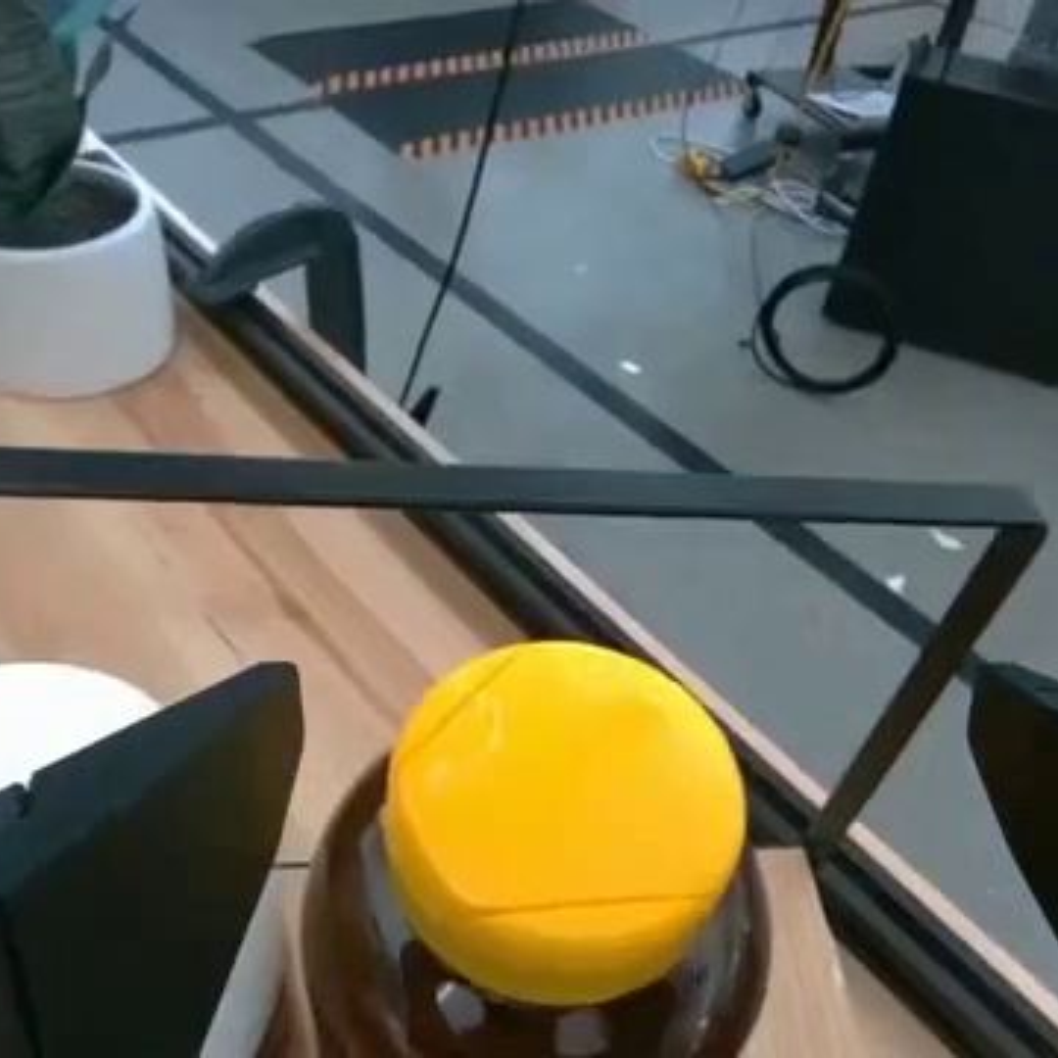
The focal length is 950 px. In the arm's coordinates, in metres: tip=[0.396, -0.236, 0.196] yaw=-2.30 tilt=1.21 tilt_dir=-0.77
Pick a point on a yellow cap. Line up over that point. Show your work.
Yellow cap: at (565, 809)
Going straight down, the gripper lands at: (628, 784)
Offset right in the picture ≈ -0.007 m
Offset up in the picture ≈ -0.004 m
Picture right, in the arm's axes = (cos(yaw), sin(yaw)) = (cos(-2.30), sin(-2.30)) = (-0.666, -0.746)
Picture up, in the arm's axes = (-sin(yaw), cos(yaw)) = (0.746, -0.666)
Move = offset right * picture right + offset up * picture up = -0.007 * (-0.666, -0.746) + (-0.004) * (0.746, -0.666) = (0.002, 0.008) m
Target = tip + move = (0.396, -0.236) + (0.002, 0.008) = (0.398, -0.228) m
Length of the move = sqrt(0.002^2 + 0.008^2) = 0.008 m
Lined up to begin with (within 0.02 m)? 0.008 < 0.02, so yes
